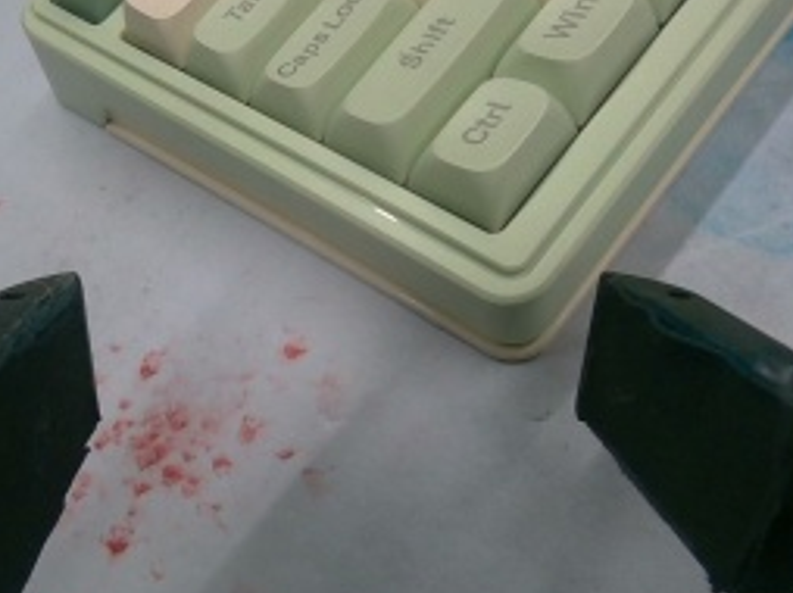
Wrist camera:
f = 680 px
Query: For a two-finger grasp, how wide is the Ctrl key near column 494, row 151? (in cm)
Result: About 2.2 centimeters.
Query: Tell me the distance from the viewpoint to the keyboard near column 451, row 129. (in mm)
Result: It's 108 millimeters away.
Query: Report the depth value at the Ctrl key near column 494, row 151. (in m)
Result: About 0.103 meters.
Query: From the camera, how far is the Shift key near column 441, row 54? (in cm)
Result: Close to 11.3 centimeters.
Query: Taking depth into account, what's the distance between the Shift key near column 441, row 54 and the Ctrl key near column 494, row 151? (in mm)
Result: I'd say 22 millimeters.
